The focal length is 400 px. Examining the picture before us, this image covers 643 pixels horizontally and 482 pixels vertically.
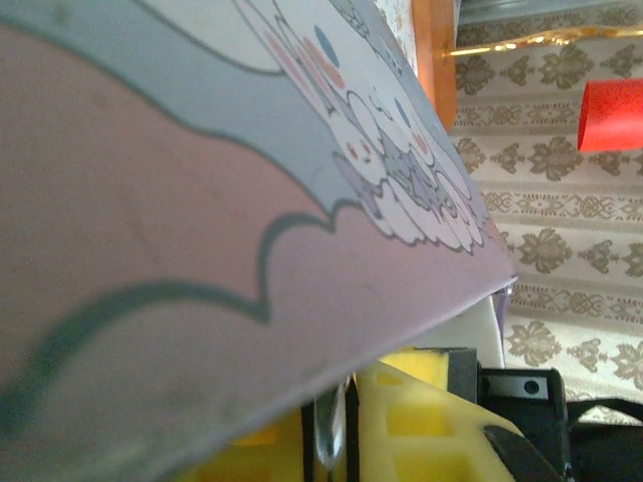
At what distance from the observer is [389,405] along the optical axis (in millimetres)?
75

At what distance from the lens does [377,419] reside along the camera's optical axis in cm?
7.2

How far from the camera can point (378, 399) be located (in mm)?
75

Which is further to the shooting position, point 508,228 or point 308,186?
point 508,228

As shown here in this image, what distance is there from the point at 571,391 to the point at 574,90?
45.0 cm

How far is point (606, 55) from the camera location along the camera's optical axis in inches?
22.85

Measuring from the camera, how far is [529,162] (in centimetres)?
61.5

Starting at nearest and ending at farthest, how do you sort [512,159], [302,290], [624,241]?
1. [302,290]
2. [624,241]
3. [512,159]

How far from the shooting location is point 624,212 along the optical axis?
556 millimetres

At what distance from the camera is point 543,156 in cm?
60.8

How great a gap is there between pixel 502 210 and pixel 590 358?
0.248 metres

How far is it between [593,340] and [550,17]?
0.503 m

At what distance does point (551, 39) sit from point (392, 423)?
1.716 feet

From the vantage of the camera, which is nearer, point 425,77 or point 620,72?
point 425,77

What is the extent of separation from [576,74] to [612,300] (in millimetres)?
342

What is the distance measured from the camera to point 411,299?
0.279ft

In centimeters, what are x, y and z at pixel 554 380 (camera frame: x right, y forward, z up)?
(8.6, 14.2, -5.1)

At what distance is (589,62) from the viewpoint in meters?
0.589

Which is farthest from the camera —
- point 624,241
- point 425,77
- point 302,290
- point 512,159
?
point 512,159

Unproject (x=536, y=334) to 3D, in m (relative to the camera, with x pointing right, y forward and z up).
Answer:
(0.331, 0.596, -0.143)

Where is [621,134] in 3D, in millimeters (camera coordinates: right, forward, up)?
(341, 440, 121)

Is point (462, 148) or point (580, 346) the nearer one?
point (580, 346)

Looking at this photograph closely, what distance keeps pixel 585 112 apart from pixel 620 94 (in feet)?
0.122
